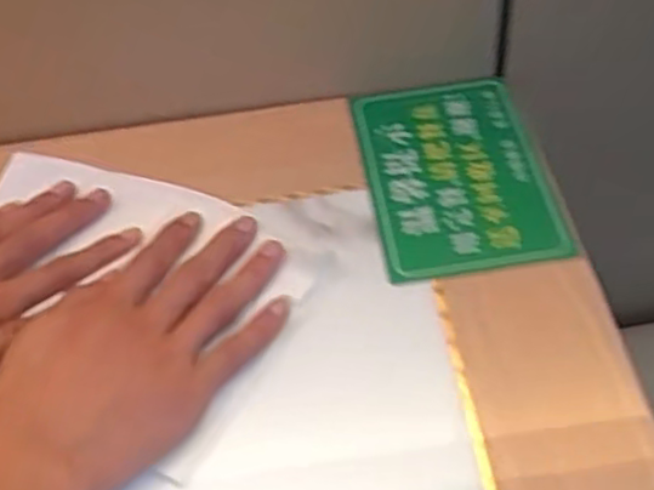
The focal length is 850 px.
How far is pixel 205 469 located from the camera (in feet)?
1.18

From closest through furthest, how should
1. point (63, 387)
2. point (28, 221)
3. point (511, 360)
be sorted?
point (63, 387), point (511, 360), point (28, 221)

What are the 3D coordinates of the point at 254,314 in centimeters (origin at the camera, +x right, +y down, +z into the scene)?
(-3.4, 3.3, 39.9)

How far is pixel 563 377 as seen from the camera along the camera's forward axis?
38.5cm

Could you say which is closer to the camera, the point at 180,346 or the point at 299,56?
the point at 180,346

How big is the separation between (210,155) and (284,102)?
0.06m

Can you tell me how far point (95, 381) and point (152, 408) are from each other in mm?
26

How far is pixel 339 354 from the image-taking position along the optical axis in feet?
1.26

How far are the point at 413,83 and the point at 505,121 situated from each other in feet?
0.20

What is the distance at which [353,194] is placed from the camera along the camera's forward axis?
45.3 cm

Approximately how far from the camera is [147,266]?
0.42 meters

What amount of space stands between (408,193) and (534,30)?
116 mm

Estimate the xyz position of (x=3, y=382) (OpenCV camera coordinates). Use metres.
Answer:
(-0.132, 0.056, 0.349)

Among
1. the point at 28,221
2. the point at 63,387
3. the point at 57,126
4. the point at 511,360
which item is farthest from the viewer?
the point at 57,126

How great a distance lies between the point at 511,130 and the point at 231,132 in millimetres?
158

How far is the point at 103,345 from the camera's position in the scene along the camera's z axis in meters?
0.38

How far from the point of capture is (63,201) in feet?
1.49

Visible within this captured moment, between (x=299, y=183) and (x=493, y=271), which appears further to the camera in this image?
(x=299, y=183)

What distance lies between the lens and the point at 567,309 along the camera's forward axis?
39.5 centimetres

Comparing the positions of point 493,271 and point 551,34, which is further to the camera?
point 551,34

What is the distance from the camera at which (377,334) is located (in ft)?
1.29

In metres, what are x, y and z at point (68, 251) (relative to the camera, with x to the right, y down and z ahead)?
(-0.130, 0.003, 0.431)

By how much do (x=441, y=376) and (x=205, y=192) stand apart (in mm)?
166
